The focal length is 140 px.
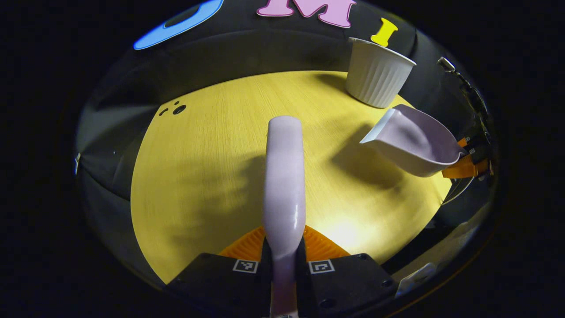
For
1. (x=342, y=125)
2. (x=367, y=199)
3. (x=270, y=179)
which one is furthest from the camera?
(x=342, y=125)

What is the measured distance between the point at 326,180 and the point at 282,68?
0.489m

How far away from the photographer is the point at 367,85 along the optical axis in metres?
0.298

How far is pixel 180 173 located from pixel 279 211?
9.49 inches

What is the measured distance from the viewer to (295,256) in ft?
0.296

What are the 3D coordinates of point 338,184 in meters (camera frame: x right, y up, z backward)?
(0.097, -0.046, -0.225)

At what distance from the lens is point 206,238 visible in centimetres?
17.1

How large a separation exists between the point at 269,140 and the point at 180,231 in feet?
0.784

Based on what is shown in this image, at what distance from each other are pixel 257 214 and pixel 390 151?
23.3 cm

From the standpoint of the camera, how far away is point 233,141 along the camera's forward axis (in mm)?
272

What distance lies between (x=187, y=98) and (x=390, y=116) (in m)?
0.610

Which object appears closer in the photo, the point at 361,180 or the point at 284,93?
the point at 361,180

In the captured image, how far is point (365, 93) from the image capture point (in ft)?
1.067

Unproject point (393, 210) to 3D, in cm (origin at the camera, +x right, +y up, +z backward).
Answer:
(21.2, -10.7, -18.9)

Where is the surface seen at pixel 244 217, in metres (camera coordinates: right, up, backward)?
(-0.058, -0.100, -0.195)

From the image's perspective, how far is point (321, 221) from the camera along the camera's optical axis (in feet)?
0.629

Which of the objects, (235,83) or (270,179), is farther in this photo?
(235,83)

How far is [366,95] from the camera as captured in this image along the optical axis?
0.327 m

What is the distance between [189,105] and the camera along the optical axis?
0.354 metres

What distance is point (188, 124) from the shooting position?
12.01 inches

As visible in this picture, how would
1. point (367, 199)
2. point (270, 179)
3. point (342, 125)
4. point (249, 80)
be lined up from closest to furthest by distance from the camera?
point (270, 179) < point (367, 199) < point (342, 125) < point (249, 80)

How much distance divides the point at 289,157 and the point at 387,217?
229mm

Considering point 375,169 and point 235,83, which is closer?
point 375,169
